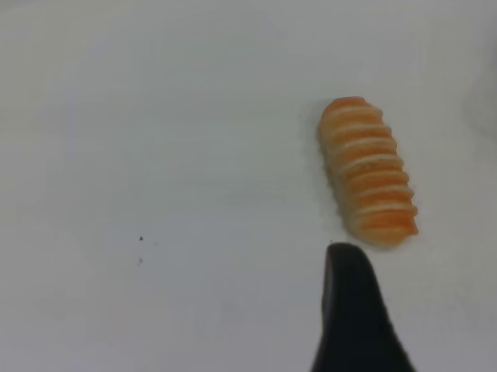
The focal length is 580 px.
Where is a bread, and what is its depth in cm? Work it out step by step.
Location: (364, 165)
Edges: (340, 97), (393, 245)
Size in pixels = √((393 - 340)² + (245 - 97)²) = 157 px
True size ≈ 14.7 cm
Distance = focal length · true size / size in pixels = 580 · 14.7 / 157 = 54.3 cm
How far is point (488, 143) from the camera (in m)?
0.557
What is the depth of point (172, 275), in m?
0.494
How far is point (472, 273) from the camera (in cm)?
49.5
